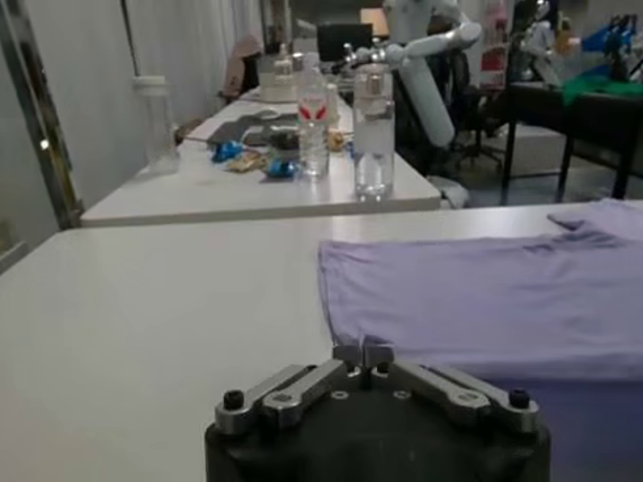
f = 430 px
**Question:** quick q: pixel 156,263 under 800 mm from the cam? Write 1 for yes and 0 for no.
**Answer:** 1

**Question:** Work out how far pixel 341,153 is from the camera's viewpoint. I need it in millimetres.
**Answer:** Around 1003 mm.

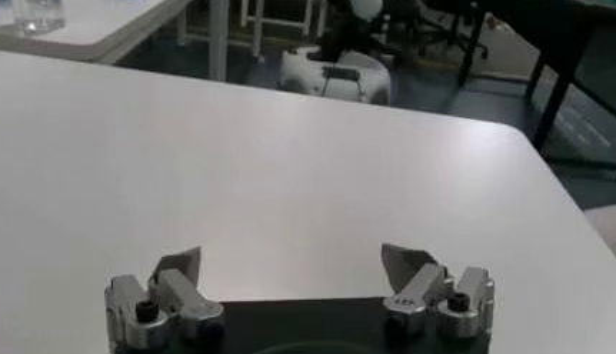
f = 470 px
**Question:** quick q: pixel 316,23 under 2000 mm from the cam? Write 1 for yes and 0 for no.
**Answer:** 0

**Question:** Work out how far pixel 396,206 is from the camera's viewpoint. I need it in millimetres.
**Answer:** Around 416 mm.

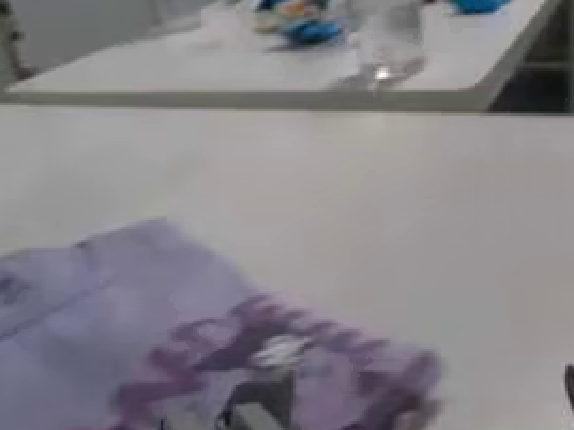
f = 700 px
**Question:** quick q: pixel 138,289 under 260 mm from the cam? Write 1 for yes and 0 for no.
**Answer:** 0

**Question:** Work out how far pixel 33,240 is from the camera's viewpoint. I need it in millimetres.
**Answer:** Around 510 mm.

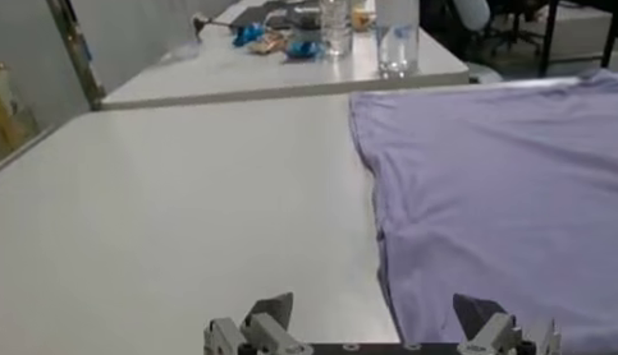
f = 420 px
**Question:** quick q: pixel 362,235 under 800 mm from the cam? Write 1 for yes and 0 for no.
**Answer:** 1

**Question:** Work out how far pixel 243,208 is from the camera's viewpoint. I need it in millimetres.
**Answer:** Around 370 mm.

